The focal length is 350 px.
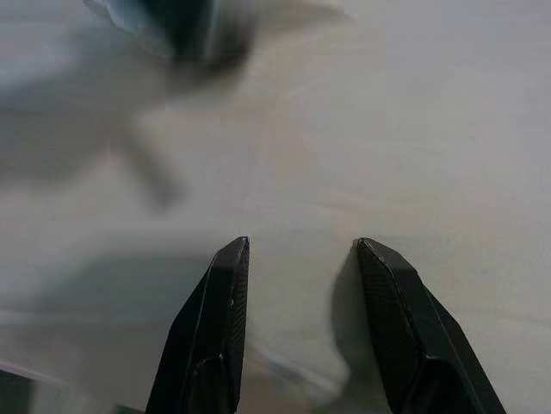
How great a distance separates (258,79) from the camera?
0.524 feet

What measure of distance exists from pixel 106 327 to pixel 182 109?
9.2cm

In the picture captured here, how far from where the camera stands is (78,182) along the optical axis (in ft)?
0.456

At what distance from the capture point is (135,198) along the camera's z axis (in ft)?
0.434

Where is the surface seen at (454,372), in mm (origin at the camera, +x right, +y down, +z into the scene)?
(33, 31, 65)

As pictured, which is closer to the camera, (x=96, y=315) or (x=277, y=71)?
(x=96, y=315)

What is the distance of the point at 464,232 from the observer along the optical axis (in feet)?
0.356

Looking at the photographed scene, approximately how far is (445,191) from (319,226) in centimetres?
4.3

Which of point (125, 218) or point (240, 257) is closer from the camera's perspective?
point (240, 257)

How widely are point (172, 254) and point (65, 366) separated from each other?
0.046 meters

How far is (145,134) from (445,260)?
0.123 metres

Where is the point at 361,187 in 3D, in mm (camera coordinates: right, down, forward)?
(29, -6, 121)

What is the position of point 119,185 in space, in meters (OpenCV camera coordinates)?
(-0.061, -0.008, 0.136)

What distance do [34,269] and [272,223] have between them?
82mm

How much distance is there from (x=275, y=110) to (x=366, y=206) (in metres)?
0.059

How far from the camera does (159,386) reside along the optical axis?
0.062 m

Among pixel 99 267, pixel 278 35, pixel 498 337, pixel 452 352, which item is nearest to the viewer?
pixel 452 352

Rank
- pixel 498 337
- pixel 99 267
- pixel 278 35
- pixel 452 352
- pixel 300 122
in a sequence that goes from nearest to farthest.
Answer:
pixel 452 352, pixel 498 337, pixel 99 267, pixel 300 122, pixel 278 35

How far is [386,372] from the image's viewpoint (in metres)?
0.079

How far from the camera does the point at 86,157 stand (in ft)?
0.479

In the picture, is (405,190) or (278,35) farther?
(278,35)

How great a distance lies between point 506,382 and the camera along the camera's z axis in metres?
0.086

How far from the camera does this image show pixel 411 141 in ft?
0.423
